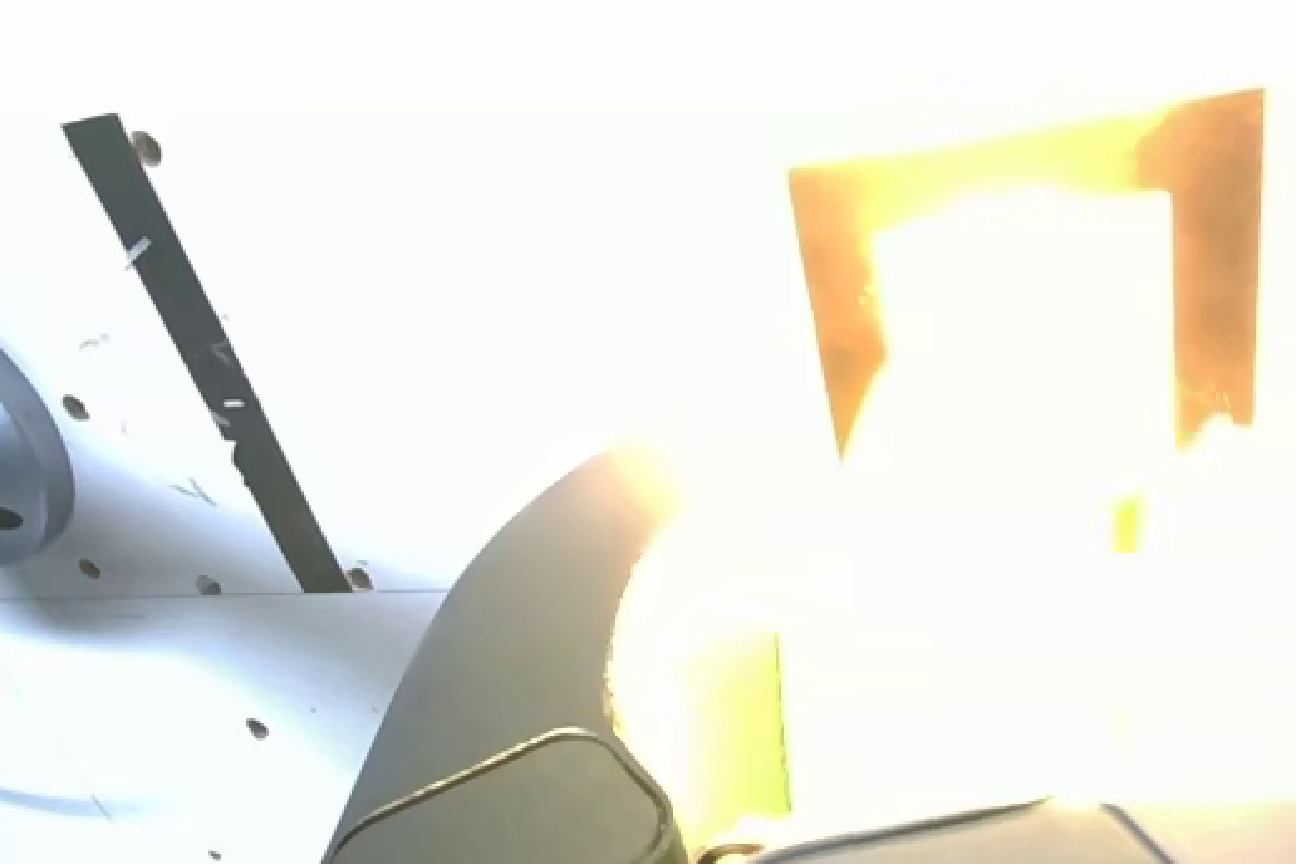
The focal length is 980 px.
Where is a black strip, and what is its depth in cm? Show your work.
Position in the image: (209, 357)
Endpoints: (88, 120), (324, 591)
Span in pixels = sqrt((324 - 88)^2 + (591 - 120)^2) = 527 px
Actual span: about 14.8 cm
Distance from the camera = focal length * actual span / span in pixels = 980 * 14.8 / 527 = 27.5 cm
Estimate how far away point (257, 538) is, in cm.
31.8
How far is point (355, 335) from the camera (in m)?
0.267
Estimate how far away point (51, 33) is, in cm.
24.4
